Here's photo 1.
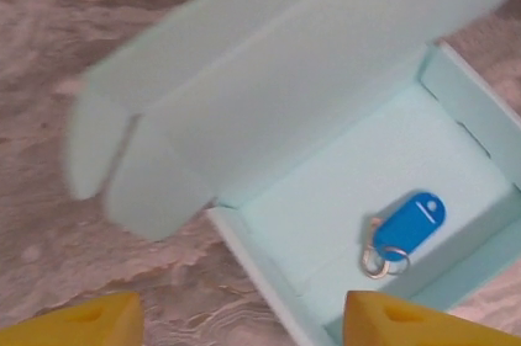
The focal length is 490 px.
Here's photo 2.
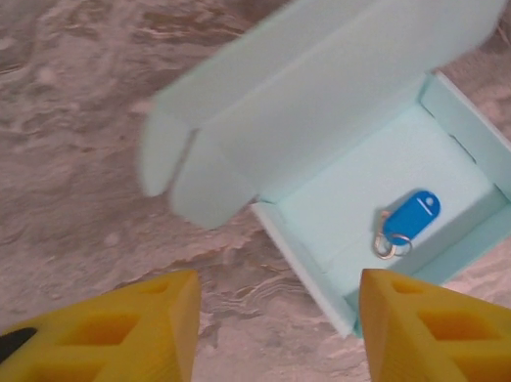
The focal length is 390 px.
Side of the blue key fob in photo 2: right.
